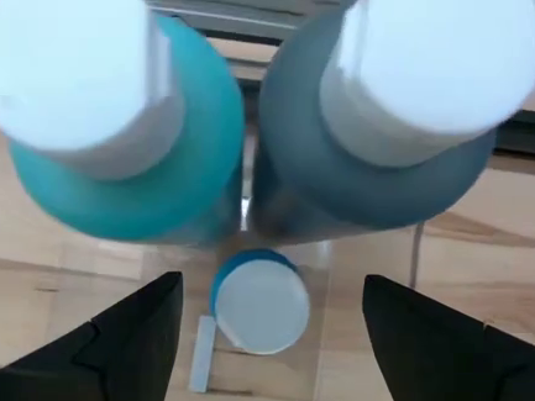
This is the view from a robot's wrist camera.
The grey bottle located at (x=384, y=147) stays where it is. Does the small blue white-capped bottle located at (x=260, y=301) need to be moved left or right to reach it?
right
To reach the light blue bottle located at (x=131, y=147), does the grey bottle located at (x=384, y=147) need to go left or right, judging by the image?
left
From the camera's point of view, does the grey bottle located at (x=384, y=147) need to move closer or farther to get to the small blue white-capped bottle located at (x=260, y=301)?
farther
In this photo, would you say the light blue bottle located at (x=131, y=147) is down or up from the small blue white-capped bottle located at (x=260, y=301)?
up
